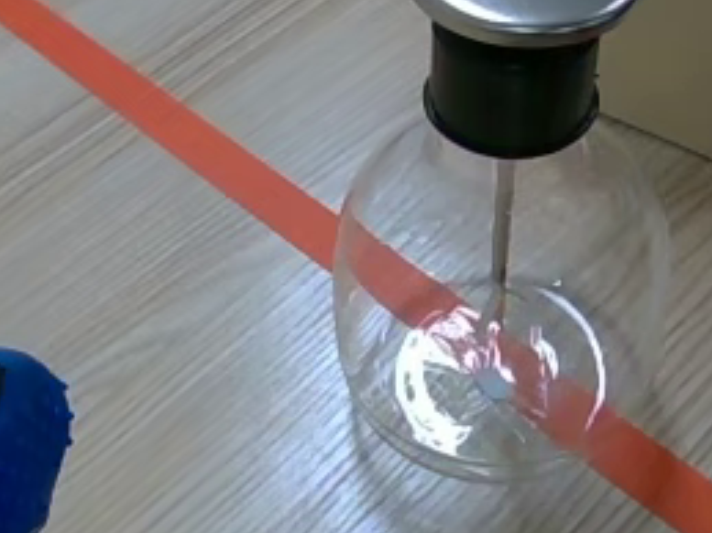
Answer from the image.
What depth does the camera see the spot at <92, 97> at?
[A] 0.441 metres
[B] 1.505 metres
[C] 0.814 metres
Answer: [A]
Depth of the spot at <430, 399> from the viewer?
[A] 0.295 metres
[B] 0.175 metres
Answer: [A]
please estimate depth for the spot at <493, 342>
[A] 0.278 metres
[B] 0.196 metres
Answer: [A]
